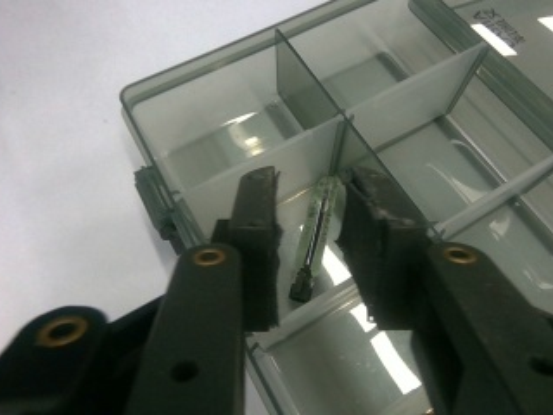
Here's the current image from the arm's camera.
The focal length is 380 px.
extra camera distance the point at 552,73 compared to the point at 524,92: 5 centimeters.
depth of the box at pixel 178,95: 15 centimeters.
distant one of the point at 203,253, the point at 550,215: The point at 550,215.
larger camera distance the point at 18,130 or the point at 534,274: The point at 18,130.
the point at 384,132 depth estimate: 16 centimeters.
